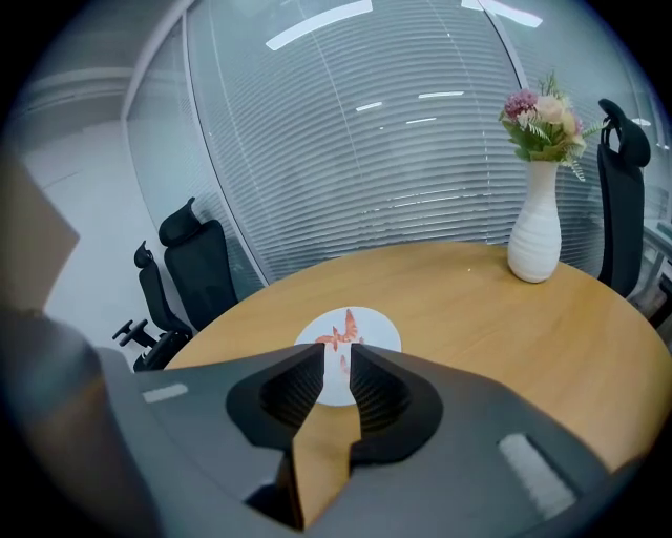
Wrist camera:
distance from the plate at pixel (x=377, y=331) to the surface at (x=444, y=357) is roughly 4 inches
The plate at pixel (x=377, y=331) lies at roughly 8 inches from the camera.
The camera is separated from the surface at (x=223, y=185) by 20 inches.
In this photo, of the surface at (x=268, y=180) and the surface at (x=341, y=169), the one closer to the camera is the surface at (x=341, y=169).
